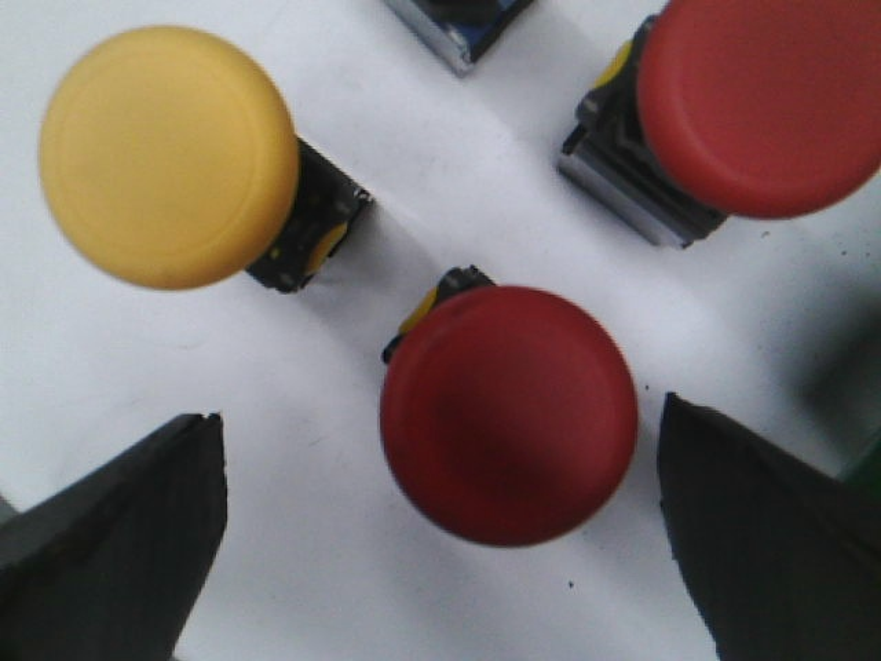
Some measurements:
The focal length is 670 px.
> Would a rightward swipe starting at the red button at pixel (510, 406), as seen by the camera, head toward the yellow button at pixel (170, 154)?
no
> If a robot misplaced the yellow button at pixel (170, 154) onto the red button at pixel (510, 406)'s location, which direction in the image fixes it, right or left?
left
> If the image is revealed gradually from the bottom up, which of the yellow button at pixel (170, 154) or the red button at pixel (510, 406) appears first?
the red button
